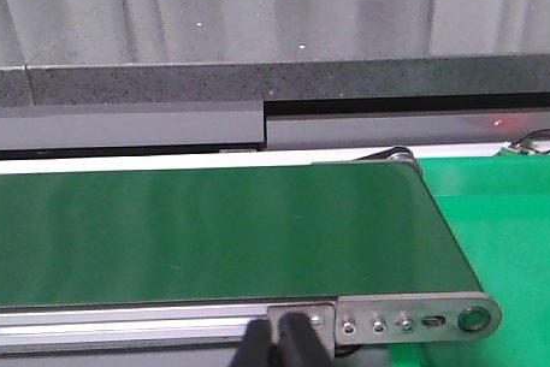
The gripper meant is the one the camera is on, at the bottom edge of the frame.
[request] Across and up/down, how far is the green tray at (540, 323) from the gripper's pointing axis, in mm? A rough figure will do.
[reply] right 161 / down 129
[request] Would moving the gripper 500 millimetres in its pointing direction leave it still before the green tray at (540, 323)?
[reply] no
